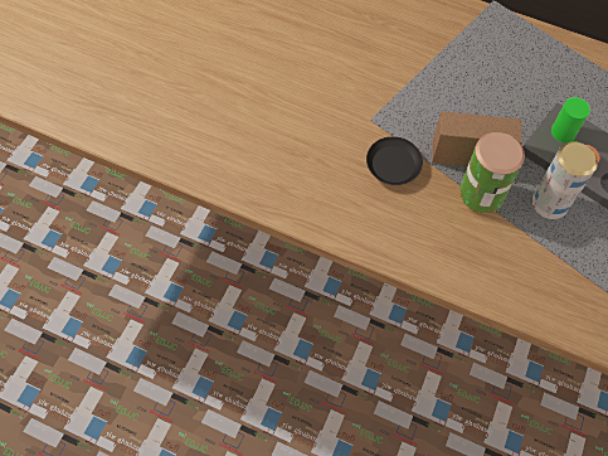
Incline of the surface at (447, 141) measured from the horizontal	89 degrees
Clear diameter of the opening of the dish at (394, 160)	3in
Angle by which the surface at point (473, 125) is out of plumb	90 degrees
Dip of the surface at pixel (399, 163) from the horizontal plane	0 degrees
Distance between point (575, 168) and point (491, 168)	4in
